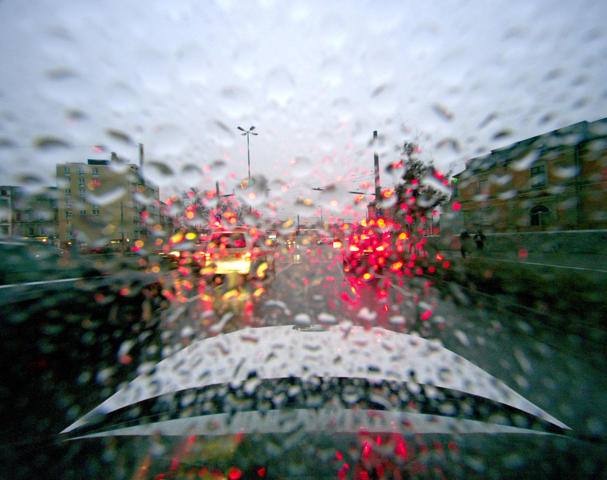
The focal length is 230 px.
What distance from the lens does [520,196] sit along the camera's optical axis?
97.2 feet

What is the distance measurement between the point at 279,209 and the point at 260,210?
1.70 m

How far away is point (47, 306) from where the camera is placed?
2.23m

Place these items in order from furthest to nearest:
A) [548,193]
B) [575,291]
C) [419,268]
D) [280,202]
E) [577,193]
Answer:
[548,193] → [577,193] → [280,202] → [419,268] → [575,291]

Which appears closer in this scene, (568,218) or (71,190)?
(568,218)

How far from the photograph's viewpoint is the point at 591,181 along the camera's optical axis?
2470cm

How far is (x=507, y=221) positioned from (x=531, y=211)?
297 cm

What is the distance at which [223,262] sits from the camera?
28.3ft

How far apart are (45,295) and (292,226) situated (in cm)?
6530

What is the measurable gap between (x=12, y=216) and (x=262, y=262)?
83713 millimetres

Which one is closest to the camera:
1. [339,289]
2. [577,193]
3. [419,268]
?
[419,268]

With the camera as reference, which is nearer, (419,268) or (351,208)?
(419,268)

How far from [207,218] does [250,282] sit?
41.2ft

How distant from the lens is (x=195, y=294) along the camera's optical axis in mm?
8289

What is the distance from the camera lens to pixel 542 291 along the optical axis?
4799 millimetres

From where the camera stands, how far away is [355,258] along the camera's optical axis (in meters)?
11.7

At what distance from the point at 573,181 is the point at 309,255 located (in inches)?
2073

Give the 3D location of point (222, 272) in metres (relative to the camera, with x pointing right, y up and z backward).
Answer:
(-3.23, -1.28, -8.61)

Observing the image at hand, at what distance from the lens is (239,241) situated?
8.78 m

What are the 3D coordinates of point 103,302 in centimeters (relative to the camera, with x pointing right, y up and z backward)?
(-261, -80, -290)

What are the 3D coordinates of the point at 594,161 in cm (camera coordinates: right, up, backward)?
(3091, 820, -2450)

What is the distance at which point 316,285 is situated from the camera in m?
7.75
